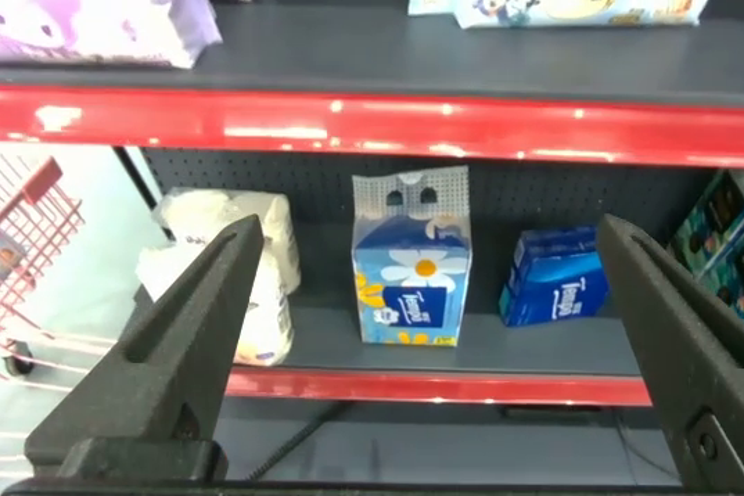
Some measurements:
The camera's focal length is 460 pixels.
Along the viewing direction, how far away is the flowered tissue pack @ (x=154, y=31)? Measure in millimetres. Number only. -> 307
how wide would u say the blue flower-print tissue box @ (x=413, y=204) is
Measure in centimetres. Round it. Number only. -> 13
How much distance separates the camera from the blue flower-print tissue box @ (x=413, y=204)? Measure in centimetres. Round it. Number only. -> 52
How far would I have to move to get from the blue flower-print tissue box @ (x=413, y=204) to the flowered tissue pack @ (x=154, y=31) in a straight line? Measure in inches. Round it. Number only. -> 12
